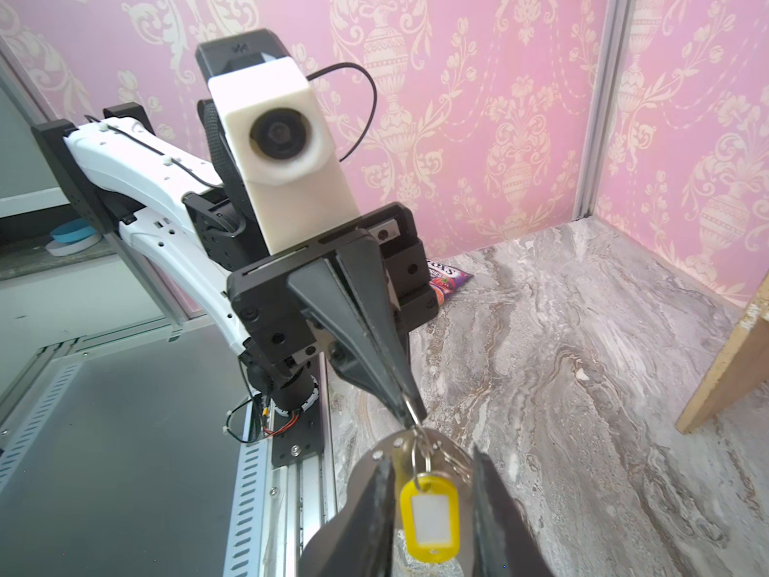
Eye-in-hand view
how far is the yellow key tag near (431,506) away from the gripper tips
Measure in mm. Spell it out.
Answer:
Fourteen millimetres
